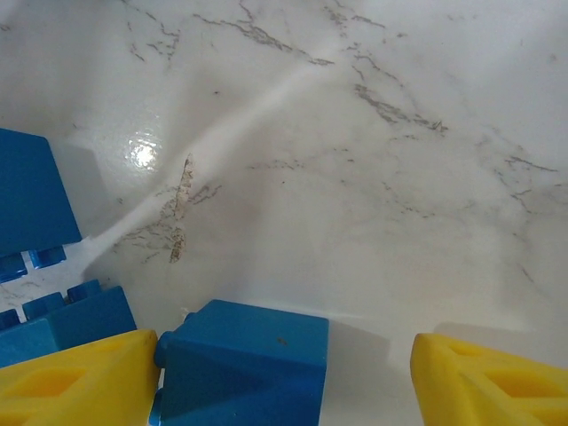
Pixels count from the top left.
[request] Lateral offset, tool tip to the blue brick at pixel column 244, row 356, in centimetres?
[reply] left: 1.0 centimeters
